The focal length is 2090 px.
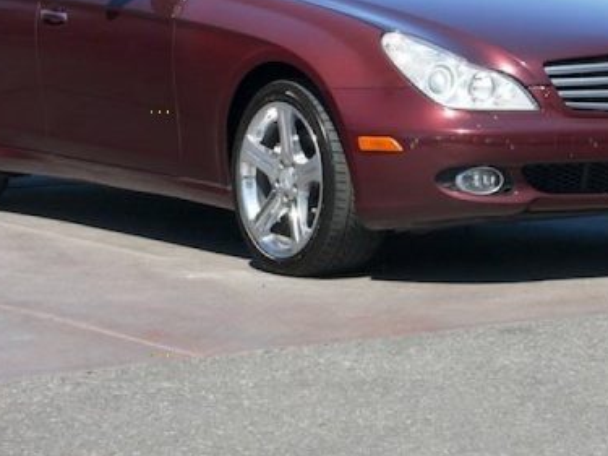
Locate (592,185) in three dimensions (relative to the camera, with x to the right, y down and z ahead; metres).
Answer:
(1.00, -0.15, 7.21)

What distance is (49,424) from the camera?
5.30m

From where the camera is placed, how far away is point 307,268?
7476mm

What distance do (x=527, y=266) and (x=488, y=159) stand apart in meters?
0.80

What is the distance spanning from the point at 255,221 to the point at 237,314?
2.94ft

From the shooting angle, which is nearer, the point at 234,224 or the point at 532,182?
the point at 532,182

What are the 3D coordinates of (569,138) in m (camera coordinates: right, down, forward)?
(0.90, -0.30, 7.07)

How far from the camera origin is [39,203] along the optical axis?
9831 mm

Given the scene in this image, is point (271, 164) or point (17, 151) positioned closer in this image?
point (271, 164)

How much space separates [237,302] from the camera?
7.05 meters

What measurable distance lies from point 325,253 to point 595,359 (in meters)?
1.64

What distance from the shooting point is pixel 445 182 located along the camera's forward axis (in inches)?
279

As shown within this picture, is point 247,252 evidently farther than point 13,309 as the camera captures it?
Yes

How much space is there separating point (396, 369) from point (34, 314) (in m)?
1.50

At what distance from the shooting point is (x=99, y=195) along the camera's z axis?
10.1 metres

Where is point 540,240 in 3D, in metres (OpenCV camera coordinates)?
(0.95, 0.05, 8.40)

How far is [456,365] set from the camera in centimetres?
592

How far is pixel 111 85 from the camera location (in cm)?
835

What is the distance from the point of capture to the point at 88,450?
16.5 feet

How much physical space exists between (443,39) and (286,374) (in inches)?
69.1

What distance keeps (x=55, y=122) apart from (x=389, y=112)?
6.86 ft
